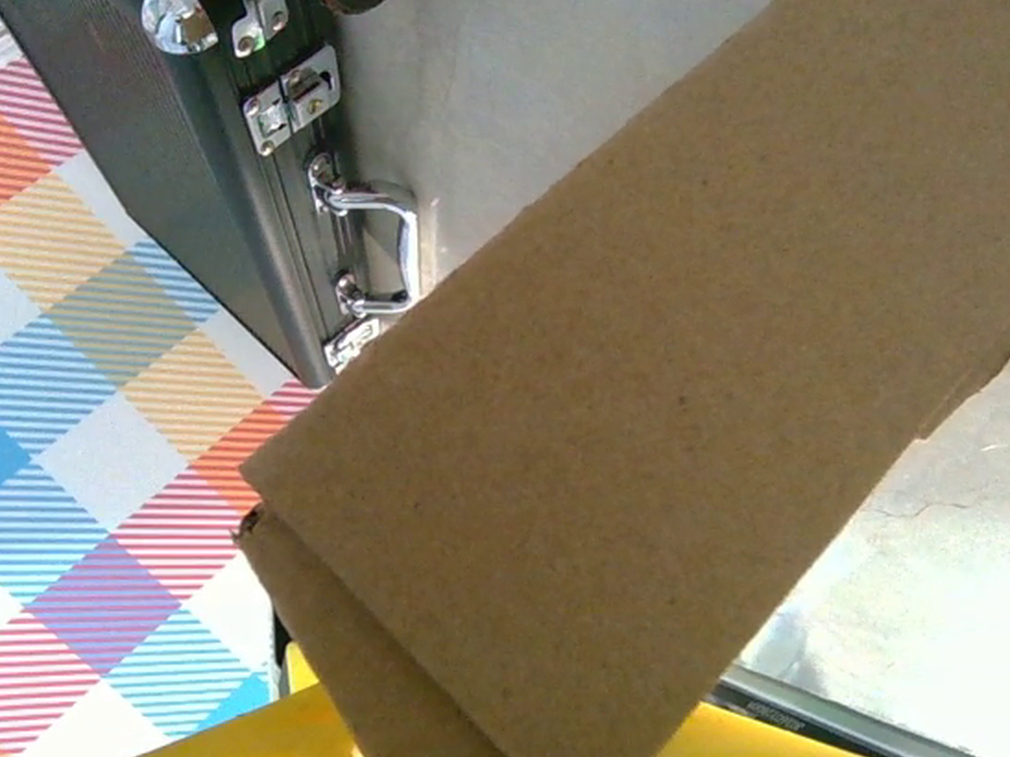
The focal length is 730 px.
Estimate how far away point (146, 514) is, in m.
0.629
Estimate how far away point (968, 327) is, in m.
0.077
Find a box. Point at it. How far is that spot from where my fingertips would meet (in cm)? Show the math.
Where the fingertips would meet: at (490, 711), depth ≈ 9.3 cm
Box: at (673, 399), depth ≈ 7.2 cm
Ahead = object depth − fingertip depth = 7.2 − 9.3 = -2.1 cm
Right of the fingertips ≈ 1.8 cm
Down from the fingertips ≈ -3.9 cm
Straight-line distance = √(ahead² + right² + down²) = √((-2.1)² + 1.8² + (-3.9)²) = 4.8 cm
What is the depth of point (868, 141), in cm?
8.2
